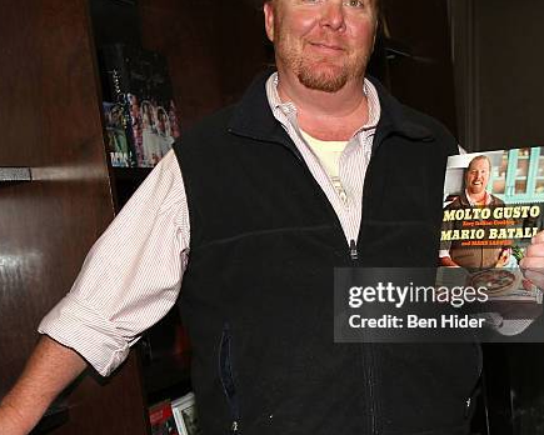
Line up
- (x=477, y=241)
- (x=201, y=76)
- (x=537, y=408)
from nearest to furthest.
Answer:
(x=477, y=241) → (x=201, y=76) → (x=537, y=408)

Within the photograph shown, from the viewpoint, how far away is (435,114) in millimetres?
3419

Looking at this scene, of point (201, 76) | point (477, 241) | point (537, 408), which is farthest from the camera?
point (537, 408)

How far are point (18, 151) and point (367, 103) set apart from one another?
68 centimetres

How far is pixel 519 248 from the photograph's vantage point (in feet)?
4.87

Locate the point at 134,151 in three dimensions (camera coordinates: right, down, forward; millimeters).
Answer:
(-303, -145, 1925)

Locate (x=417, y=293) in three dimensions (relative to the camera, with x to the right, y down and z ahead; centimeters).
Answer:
(26, 14, 158)

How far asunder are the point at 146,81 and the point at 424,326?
88 centimetres

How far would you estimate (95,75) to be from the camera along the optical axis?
5.08 ft

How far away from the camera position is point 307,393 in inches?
58.6

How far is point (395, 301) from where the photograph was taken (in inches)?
61.2

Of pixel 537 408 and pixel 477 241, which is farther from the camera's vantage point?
pixel 537 408

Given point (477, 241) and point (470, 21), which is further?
point (470, 21)

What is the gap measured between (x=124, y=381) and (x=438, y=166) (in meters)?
0.71

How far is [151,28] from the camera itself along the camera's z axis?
7.42ft

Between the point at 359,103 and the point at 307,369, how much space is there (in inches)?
21.6

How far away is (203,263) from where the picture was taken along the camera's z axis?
1556 mm

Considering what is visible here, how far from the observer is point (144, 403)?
5.25ft

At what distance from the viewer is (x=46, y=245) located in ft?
5.34

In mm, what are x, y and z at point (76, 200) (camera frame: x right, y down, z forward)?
(-356, -31, 1593)

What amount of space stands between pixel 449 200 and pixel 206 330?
49cm

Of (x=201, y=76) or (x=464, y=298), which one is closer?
(x=464, y=298)

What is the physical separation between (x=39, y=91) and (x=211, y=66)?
2.29ft
